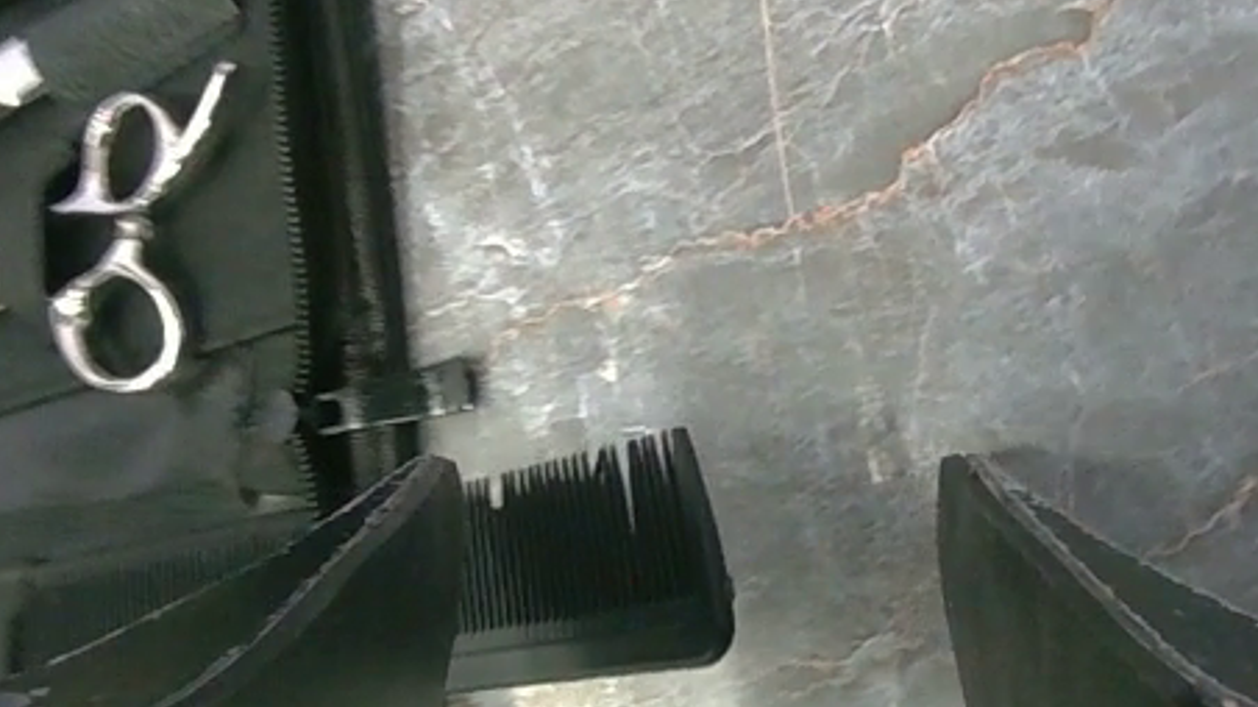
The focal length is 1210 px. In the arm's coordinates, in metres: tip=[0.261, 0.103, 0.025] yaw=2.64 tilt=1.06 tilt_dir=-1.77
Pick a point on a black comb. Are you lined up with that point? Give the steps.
Black comb: pixel (596, 549)
Going straight down, the gripper lands at: (773, 480)
Offset right in the picture ≈ -0.020 m
Offset up in the picture ≈ -0.010 m
Picture right, in the arm's axes = (cos(yaw), sin(yaw)) = (cos(2.64), sin(2.64)) = (-0.877, 0.481)
Picture up, in the arm's axes = (-sin(yaw), cos(yaw)) = (-0.481, -0.877)
Move = offset right × picture right + offset up × picture up = -0.020 × (-0.877, 0.481) + (-0.010) × (-0.481, -0.877) = (0.022, -0.001) m
Target = tip + move = (0.261, 0.103) + (0.022, -0.001) = (0.283, 0.102) m
Distance to move = √(0.022² + (-0.001)²) = 0.022 m
Lined up (within 0.02 m)? 0.022 ≥ 0.02, so no
